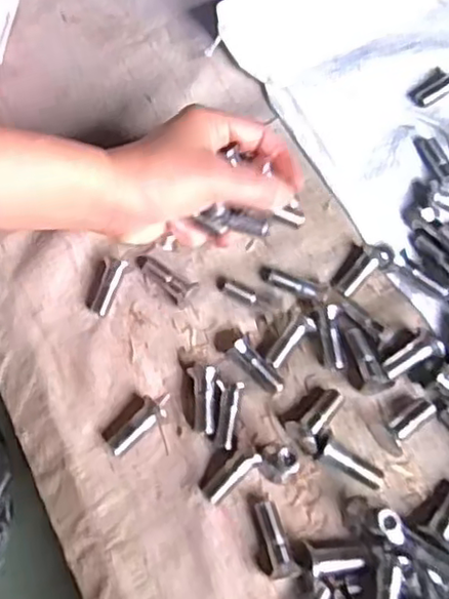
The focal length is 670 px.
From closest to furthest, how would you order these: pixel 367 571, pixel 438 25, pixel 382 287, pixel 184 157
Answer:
pixel 184 157, pixel 367 571, pixel 382 287, pixel 438 25

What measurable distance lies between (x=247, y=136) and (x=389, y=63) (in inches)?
6.83

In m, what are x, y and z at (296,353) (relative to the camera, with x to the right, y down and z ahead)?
(0.040, 0.028, 0.429)

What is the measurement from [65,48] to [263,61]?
15.0 cm

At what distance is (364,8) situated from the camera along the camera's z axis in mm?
513

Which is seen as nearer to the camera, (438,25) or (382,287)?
(382,287)

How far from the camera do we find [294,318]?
42.8 cm

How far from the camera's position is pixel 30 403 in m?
0.40

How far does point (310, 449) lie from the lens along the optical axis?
16.00 inches

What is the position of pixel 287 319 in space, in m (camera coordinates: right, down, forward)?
(0.036, 0.008, 0.430)

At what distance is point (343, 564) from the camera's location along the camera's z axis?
0.39m

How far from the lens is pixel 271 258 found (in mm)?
443

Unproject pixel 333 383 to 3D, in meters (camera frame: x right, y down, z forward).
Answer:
(0.060, 0.043, 0.424)

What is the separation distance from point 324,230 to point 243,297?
7.3 cm

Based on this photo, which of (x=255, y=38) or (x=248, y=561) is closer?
(x=248, y=561)

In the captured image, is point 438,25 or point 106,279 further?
point 438,25

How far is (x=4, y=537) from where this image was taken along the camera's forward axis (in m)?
0.65

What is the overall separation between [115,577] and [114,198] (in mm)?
197

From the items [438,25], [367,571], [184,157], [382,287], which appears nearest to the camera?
[184,157]

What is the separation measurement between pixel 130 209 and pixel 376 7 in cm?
29.4

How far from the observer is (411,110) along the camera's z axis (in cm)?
48.9

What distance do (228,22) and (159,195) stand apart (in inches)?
7.13

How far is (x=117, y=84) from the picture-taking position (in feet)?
1.53
